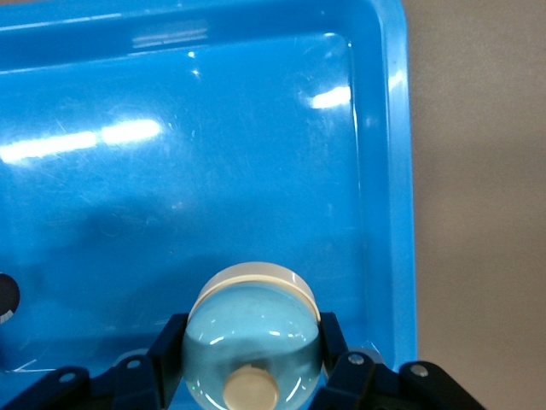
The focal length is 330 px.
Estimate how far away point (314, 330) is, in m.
0.130
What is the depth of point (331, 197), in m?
0.215
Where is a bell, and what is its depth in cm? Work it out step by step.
Position in the image: (252, 342)
Opposite edges: (184, 335), (319, 335)
Size in the image = 319 - 184 = 135 px
Physical size ~ 5.3 cm
Distance from the camera = focal length * physical size / size in the image = 330 * 5.3 / 135 = 13.0 cm
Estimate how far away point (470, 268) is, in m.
0.224
